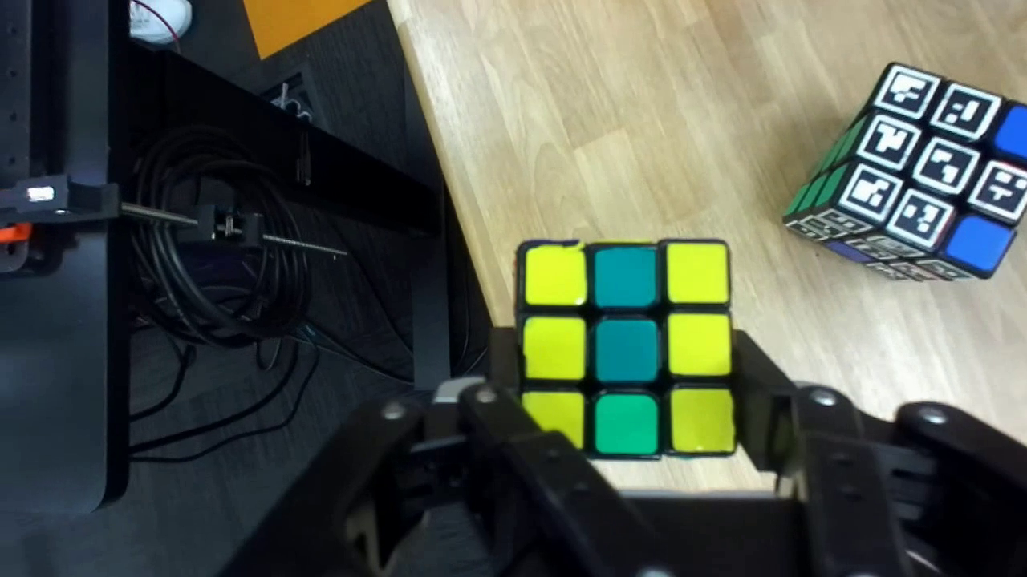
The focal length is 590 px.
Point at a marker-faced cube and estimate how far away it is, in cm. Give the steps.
Pixel: (923, 169)
Endpoints: (877, 270), (967, 85)
Span in pixels = sqrt((967 - 877)^2 + (270 - 85)^2) = 206 px
Real span ≈ 7.0 cm
Depth = focal length * real span / span in pixels = 590 * 7.0 / 206 = 20.0 cm
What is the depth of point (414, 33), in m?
0.305
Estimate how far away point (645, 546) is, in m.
0.074
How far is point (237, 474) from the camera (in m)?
1.171
